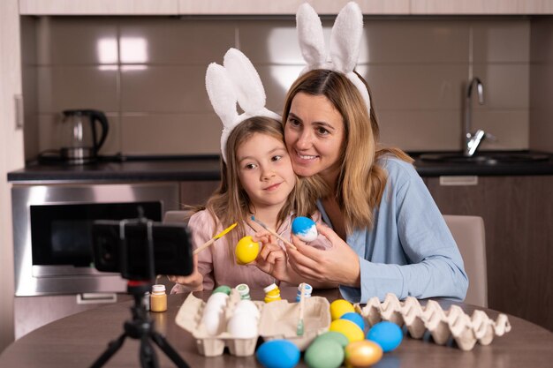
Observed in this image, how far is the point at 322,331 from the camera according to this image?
129cm

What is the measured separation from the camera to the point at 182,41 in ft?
11.6

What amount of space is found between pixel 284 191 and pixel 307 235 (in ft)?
1.28

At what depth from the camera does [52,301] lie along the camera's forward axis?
307 centimetres

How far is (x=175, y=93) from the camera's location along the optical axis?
3566mm

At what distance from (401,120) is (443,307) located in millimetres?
2131

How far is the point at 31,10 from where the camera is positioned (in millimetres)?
3186

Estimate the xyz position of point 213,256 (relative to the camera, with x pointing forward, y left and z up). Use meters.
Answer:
(2.04, 0.16, -0.18)

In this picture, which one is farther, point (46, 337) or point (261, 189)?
point (261, 189)

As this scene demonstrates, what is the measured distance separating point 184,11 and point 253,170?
1.46 m

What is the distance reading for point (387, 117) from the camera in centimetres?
362

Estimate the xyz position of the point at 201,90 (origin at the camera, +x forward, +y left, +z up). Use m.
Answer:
(3.56, 0.33, 0.41)

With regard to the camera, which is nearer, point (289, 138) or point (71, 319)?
point (71, 319)

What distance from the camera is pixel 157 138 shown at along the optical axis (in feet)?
11.8

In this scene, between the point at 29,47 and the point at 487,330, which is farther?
the point at 29,47

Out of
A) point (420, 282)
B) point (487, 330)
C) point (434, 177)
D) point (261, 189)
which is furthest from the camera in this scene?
point (434, 177)

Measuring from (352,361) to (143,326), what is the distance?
0.33m

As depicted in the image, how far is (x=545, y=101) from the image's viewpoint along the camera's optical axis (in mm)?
3479

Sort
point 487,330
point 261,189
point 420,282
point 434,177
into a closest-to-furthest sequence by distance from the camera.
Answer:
point 487,330 → point 420,282 → point 261,189 → point 434,177

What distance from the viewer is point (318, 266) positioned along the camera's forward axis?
1.56 m

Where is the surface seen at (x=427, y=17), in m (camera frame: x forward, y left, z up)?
(3.54, -0.66, 0.73)

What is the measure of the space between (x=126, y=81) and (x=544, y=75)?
1820 mm

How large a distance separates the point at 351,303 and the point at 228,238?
1.64ft
